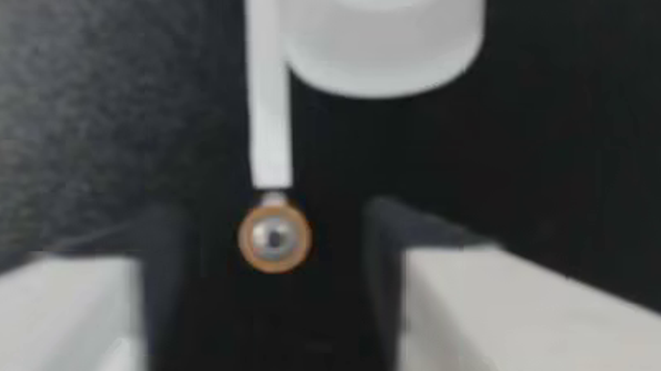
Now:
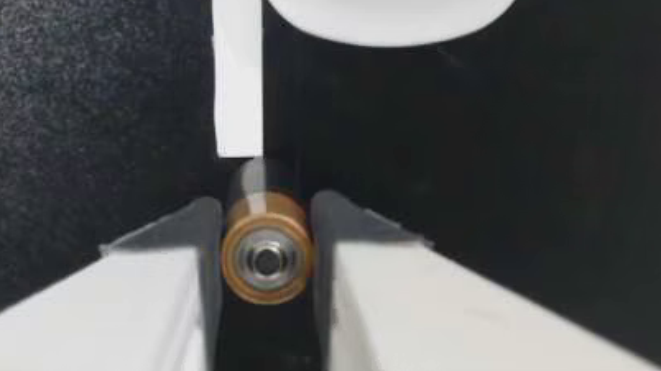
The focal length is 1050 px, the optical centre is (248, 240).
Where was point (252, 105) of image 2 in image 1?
[280, 147]
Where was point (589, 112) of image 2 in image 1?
[537, 147]
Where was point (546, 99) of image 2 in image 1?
[503, 138]
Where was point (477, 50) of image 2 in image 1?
[448, 102]
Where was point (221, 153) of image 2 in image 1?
[256, 183]
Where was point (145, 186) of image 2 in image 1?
[199, 210]
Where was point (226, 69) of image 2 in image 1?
[259, 121]
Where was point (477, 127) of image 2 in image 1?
[452, 160]
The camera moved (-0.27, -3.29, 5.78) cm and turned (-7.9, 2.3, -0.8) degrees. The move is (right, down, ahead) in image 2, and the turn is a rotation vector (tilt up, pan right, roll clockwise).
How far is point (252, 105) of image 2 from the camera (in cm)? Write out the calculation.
Match in image 1: (280, 147)
Lens distortion: small
Without the rotation = (280, 147) rotated by (7.9, -2.3, 0.8) degrees = (240, -1)
Shift in y = -1 - 105 = -106 px
Pixels from centre = -1 - 240 = -241 px
Depth = (focal length · move down - pixels from centre · move ahead) / shift = (1050 · (-3.29) - (-241) · 5.78) / (-106) = (-3454.5 - (-1392.98)) / (-106) = -2061.52 / (-106) = 19.4 cm
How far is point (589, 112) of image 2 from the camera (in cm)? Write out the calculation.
Match in image 1: (537, 147)
Lens distortion: small
Without the rotation = (537, 147) rotated by (7.9, -2.3, 0.8) degrees = (500, 4)
Shift in y = 4 - 112 = -108 px
Pixels from centre = 4 - 240 = -236 px
Depth = (focal length · move down - pixels from centre · move ahead) / shift = (1050 · (-3.29) - (-236) · 5.78) / (-108) = (-3454.5 - (-1364.08)) / (-108) = -2090.42 / (-108) = 19.4 cm
